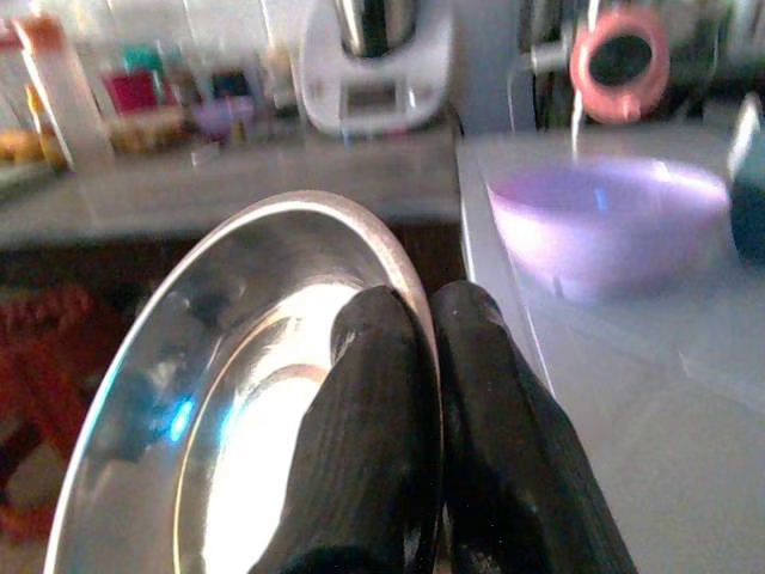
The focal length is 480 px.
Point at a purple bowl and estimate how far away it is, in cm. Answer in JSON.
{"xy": [617, 244], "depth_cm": 23.2}
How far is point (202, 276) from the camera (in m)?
0.173
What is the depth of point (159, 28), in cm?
100.8
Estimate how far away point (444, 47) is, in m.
0.810
